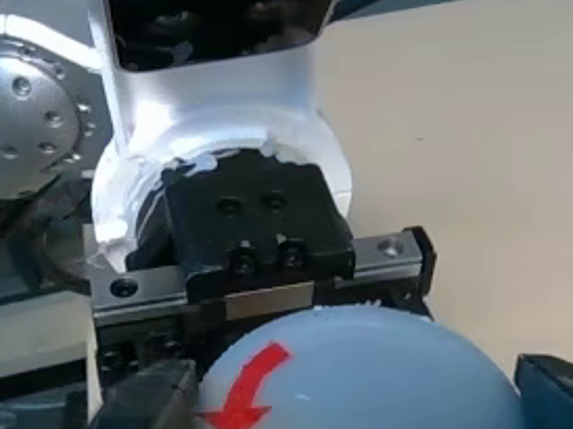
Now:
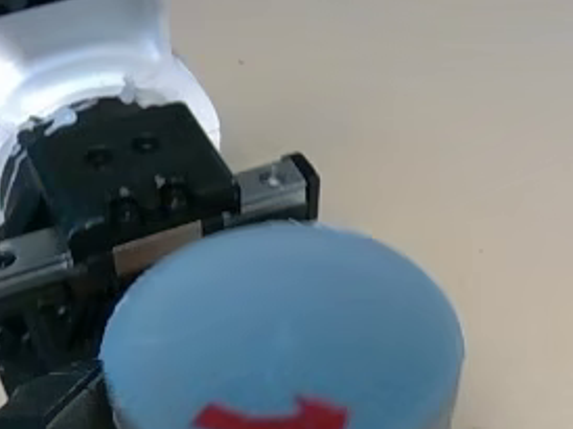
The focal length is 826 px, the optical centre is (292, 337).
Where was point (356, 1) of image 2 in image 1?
[525, 83]
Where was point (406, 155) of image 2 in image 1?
[566, 232]
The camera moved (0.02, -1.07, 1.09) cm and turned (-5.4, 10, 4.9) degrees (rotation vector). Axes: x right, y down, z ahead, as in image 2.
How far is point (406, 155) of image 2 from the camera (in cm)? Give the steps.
Same point in image 1: (566, 232)
Lens distortion: small
Without the rotation = (566, 232) rotated by (5.4, -10, -4.9) degrees = (404, 141)
Disparity in y = 141 − 155 = -14 px
Pixels from centre = 141 − 337 = -196 px
Depth = (focal length × move down − pixels from centre × move ahead) / disparity = (826 × (-1.07) − (-196) × 1.09) / (-14) = (-883.82 − (-213.64)) / (-14) = -670.18 / (-14) = 47.9 cm
